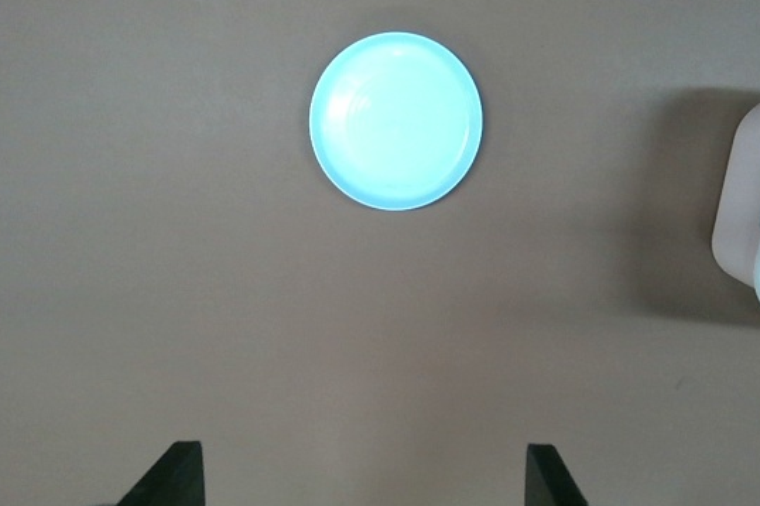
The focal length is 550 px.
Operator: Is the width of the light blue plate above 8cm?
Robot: yes
